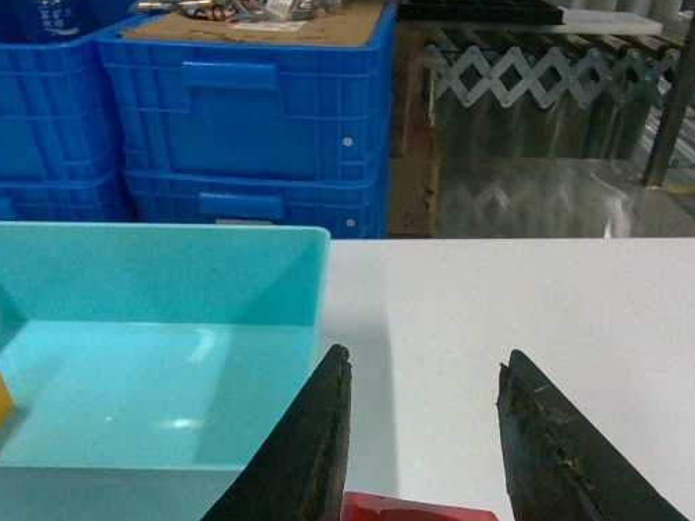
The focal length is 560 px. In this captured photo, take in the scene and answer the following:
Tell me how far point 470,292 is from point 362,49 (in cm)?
28.2

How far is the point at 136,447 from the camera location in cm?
39.4

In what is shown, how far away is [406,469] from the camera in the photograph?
15.13 inches

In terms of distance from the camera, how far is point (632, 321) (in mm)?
530

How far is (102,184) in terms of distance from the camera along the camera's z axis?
2.213 ft

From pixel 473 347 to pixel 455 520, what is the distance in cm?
41.9

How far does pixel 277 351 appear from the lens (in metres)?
0.476

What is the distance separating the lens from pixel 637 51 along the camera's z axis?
57.15 inches

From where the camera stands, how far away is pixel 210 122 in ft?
2.127

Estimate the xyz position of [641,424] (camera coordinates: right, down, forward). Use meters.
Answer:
(0.228, 0.128, 0.425)

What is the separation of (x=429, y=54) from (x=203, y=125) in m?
0.929

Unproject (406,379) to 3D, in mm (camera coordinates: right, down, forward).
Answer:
(49, 98, 457)

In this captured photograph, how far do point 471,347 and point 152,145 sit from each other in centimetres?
44.5

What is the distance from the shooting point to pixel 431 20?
1521 millimetres

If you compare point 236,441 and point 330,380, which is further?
point 236,441

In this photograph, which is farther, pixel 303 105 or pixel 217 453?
pixel 303 105

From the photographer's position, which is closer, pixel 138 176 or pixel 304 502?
pixel 304 502
